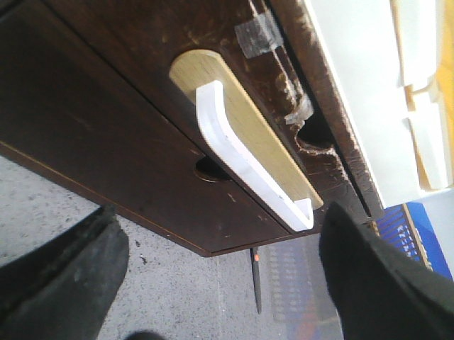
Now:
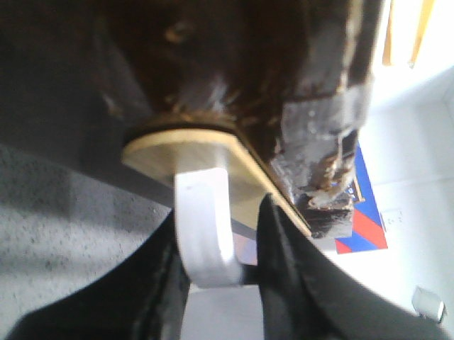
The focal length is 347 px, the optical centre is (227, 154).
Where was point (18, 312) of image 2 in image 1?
out of view
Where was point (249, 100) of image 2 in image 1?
on the gripper
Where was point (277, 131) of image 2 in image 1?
on the gripper
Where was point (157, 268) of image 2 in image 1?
on the gripper
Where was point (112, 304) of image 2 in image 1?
on the gripper
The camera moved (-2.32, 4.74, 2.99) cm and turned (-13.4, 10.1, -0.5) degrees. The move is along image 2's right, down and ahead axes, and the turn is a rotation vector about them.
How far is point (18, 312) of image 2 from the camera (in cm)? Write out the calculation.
Same point in image 1: out of view, so can't triangulate
Depth ≈ 19.1 cm
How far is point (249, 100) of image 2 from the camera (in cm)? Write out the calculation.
Same point in image 1: it moves with the camera, so can't triangulate
Depth ≈ 7.7 cm
